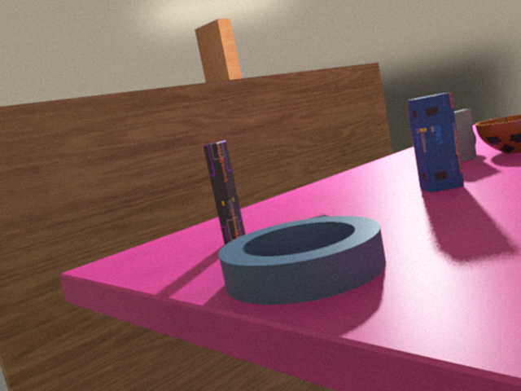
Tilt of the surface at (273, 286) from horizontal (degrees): 90
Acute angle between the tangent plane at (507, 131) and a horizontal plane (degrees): 76
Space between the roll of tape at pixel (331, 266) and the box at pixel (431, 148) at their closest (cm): 16.9
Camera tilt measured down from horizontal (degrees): 9
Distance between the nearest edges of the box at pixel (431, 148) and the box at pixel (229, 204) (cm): 19.1
